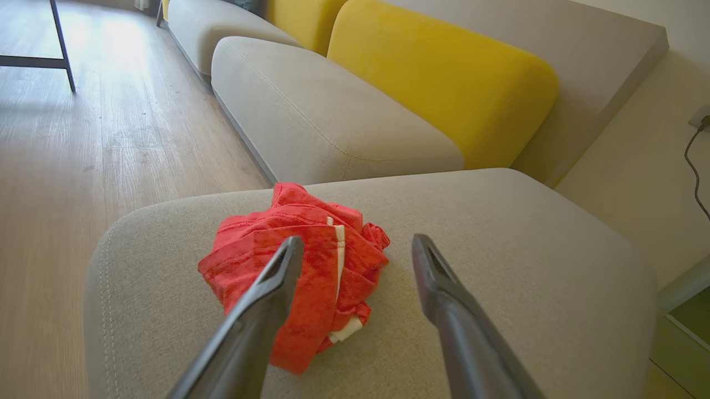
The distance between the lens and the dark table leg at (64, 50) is 1036 millimetres.
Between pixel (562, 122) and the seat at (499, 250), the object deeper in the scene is pixel (562, 122).
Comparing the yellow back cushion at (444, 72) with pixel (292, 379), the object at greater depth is the yellow back cushion at (444, 72).
